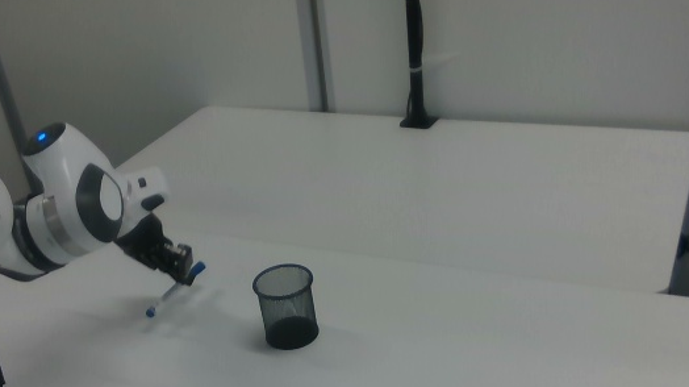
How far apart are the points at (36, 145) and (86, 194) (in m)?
0.103
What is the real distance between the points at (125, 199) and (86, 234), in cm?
13.1
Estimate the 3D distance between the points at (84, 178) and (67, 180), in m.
0.023
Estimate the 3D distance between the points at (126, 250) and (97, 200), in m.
0.187
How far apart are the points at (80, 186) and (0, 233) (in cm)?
21.3
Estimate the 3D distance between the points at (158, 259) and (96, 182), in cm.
22.4
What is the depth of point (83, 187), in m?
1.026
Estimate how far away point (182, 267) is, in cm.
124.7
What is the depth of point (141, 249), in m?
1.199
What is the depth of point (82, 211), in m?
1.012
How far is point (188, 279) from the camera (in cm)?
130.0
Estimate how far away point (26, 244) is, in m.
1.031
